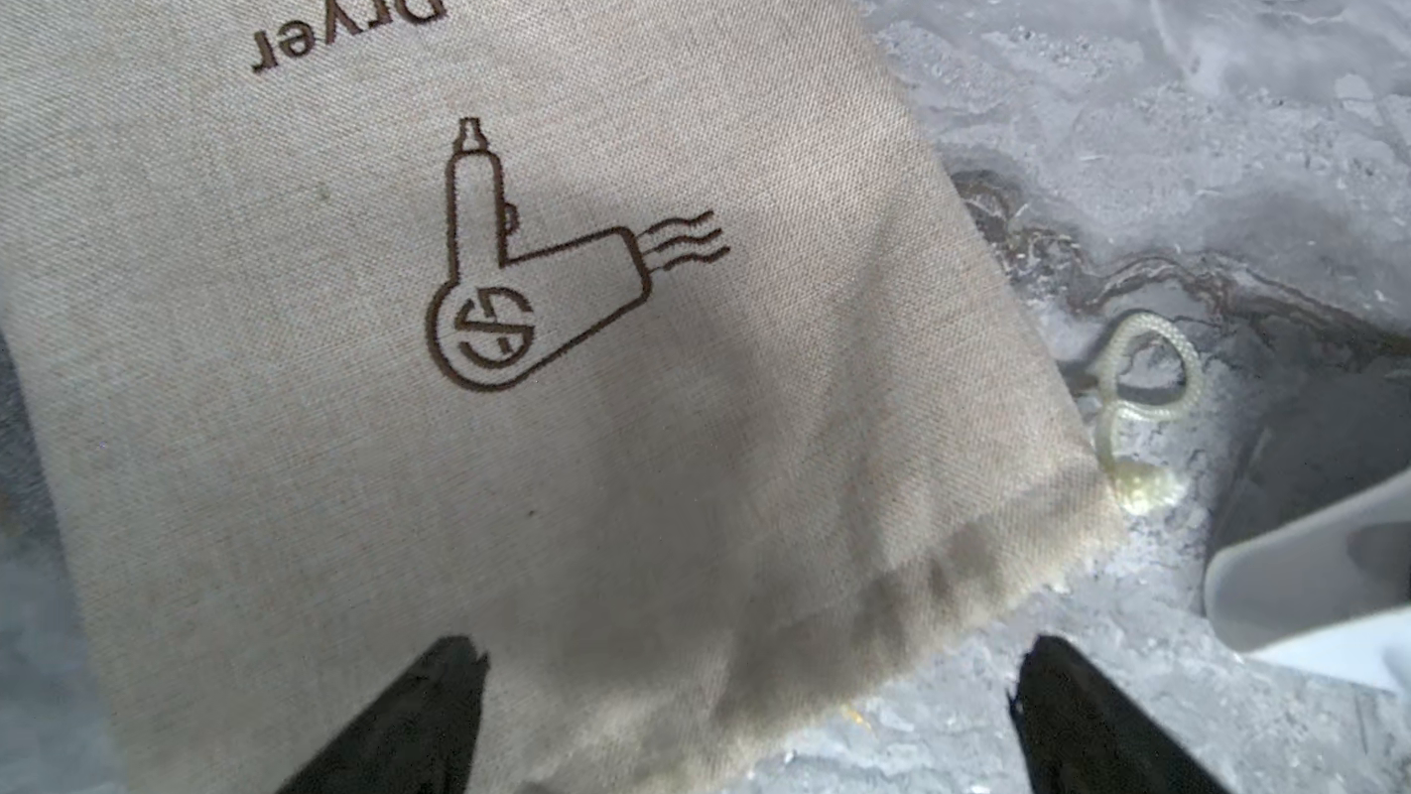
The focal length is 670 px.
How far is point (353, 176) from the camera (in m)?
0.162
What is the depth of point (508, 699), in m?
0.141
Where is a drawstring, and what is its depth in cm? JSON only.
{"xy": [1150, 489], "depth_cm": 16.4}
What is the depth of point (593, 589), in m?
0.148
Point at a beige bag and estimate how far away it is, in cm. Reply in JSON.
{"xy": [515, 324], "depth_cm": 15.9}
